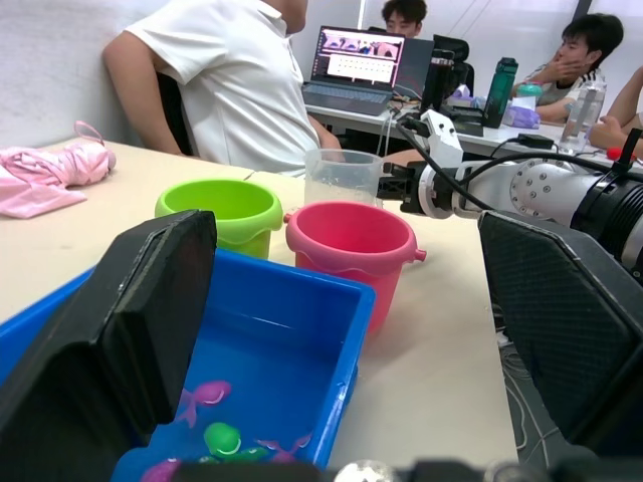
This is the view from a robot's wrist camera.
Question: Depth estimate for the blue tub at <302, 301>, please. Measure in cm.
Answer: 30.4

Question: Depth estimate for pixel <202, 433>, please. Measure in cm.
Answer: 24.3

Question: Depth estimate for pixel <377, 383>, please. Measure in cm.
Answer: 31.5

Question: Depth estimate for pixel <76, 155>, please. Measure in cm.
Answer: 59.2

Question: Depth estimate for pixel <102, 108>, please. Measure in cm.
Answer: 87.9

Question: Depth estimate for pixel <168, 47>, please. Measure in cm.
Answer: 86.3

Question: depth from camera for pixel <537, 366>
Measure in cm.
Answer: 7.5

